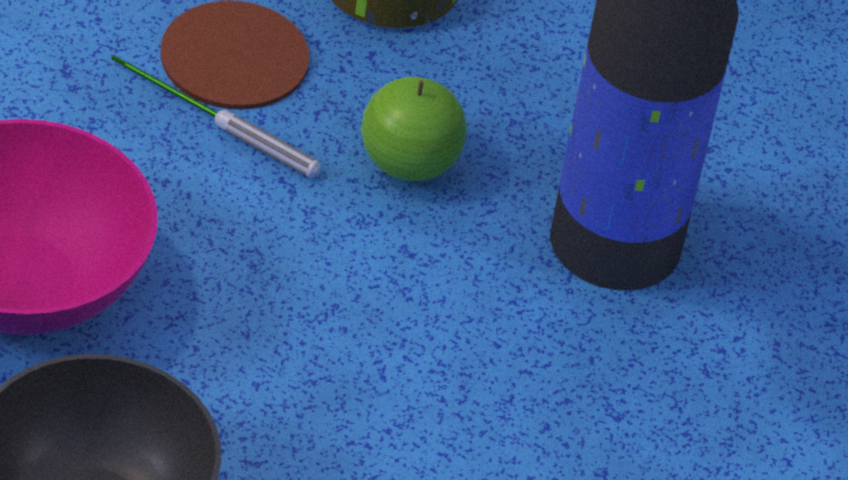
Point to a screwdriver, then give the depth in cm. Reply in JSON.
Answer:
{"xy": [243, 130], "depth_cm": 201.9}

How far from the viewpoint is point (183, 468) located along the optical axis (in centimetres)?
183.6

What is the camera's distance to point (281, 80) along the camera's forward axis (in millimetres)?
2059

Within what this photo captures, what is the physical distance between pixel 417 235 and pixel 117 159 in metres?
0.179

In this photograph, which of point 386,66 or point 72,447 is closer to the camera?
point 72,447

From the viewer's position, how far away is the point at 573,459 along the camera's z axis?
1.893m

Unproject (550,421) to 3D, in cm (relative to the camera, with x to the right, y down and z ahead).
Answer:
(6.9, 9.8, 190.9)

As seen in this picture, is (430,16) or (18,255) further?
(430,16)

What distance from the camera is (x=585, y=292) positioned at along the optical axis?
6.486ft

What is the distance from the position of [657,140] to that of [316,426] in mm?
239

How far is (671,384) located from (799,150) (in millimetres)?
208

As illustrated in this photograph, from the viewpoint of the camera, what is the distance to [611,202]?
1.932 m

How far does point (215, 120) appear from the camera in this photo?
202.8cm

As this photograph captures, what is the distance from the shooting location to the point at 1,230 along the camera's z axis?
76.90 inches

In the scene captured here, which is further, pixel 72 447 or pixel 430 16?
pixel 430 16

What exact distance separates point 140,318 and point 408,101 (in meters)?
0.199

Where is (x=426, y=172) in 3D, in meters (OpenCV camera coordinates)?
(0.001, -0.038, 1.996)

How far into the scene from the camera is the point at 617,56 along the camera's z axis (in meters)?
1.861
